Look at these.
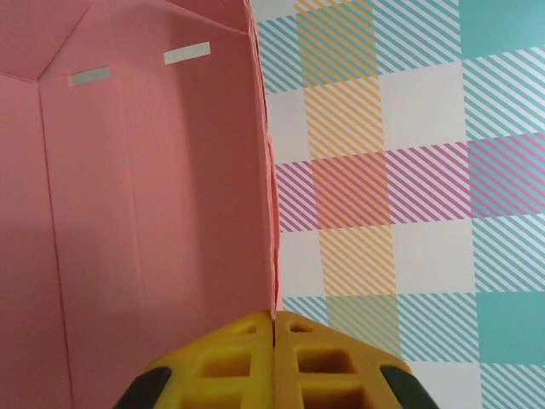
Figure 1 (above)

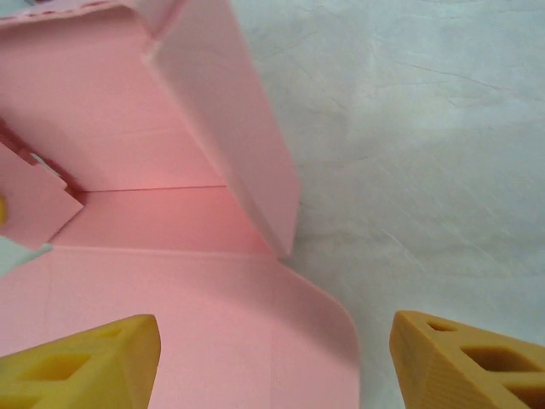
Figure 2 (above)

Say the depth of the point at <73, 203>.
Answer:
7.8 inches
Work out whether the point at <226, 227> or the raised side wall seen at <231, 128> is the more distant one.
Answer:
the point at <226, 227>
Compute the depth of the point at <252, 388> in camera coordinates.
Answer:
6.3 inches
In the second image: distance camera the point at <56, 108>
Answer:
5.7 inches
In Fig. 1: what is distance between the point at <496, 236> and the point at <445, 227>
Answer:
2.0 inches
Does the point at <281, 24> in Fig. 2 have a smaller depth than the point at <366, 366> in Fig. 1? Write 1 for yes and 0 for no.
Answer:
0
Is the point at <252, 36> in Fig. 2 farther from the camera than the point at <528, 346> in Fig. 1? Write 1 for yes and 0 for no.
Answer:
0
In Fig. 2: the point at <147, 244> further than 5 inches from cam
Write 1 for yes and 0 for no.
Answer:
1
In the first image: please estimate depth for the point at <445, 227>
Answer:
14.9 inches
